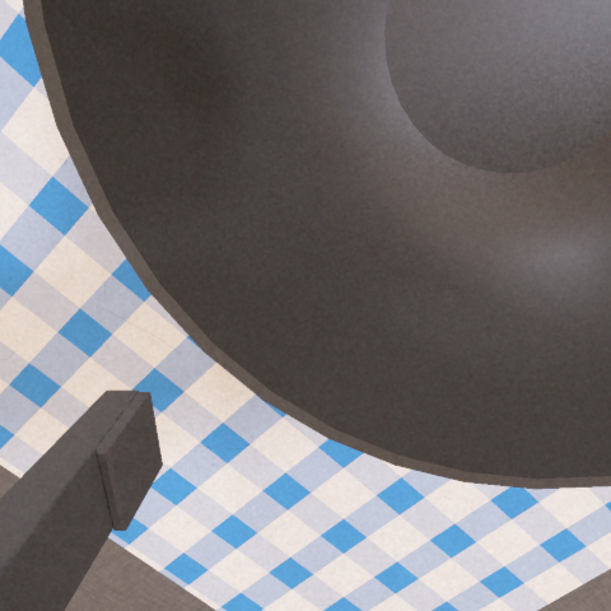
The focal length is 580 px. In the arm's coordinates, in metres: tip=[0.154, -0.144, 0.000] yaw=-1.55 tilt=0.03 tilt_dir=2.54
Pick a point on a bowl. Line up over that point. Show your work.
Bowl: at (455, 211)
Where the gripper would land: (395, 246)
Offset right in the picture ≈ 0.018 m
Offset up in the picture ≈ 0.008 m
Picture right, in the arm's axes = (cos(yaw), sin(yaw)) = (cos(-1.55), sin(-1.55)) = (0.021, -1.000)
Picture up, in the arm's axes = (-sin(yaw), cos(yaw)) = (1.000, 0.021)
Move = offset right × picture right + offset up × picture up = 0.018 × (0.021, -1.000) + 0.008 × (1.000, 0.021) = (0.008, -0.018) m
Goal = tip + move = (0.154, -0.144) + (0.008, -0.018) = (0.162, -0.162) m
Length of the move = √(0.008² + (-0.018)²) = 0.01970 m
Lined up to begin with (within 0.02 m)? 0.01970 < 0.02, so yes
